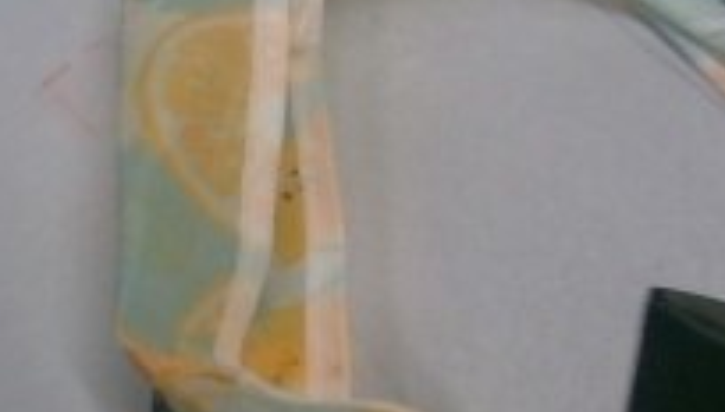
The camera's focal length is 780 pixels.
<question>Distance of the handle strap @ column 257, row 261 relative to the spot at column 307, row 165?</question>
<answer>0.025 metres.</answer>
<question>Distance from camera to the spot at column 140, row 264: does it exceed 0.067 metres?</question>
<answer>Yes.</answer>
<question>I'd like the distance from the camera to the handle strap @ column 257, row 261.</question>
<answer>0.131 metres.</answer>
<question>Work out how far the spot at column 627, row 111 is from the spot at column 197, row 211.</question>
<answer>0.096 metres.</answer>
<question>the depth at the spot at column 197, row 211?</question>
<answer>0.130 metres.</answer>
